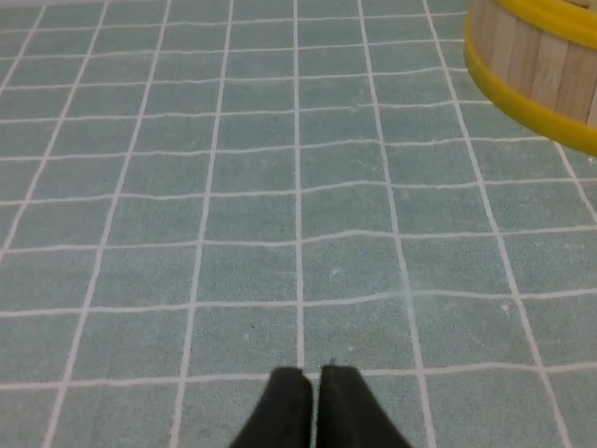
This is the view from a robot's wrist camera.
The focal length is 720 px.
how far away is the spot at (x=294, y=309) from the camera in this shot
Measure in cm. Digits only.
31.2
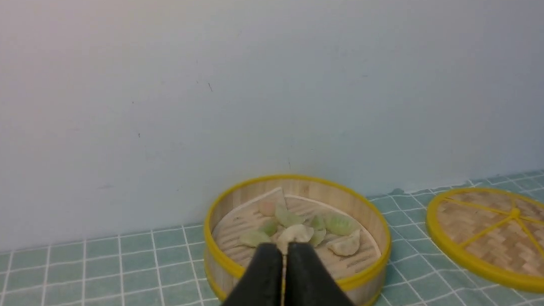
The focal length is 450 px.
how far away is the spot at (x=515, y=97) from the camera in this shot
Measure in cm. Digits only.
82.8
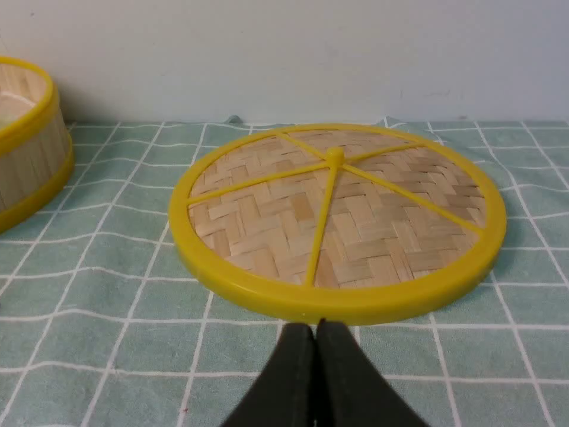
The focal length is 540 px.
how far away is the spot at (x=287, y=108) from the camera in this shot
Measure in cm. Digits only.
56.5
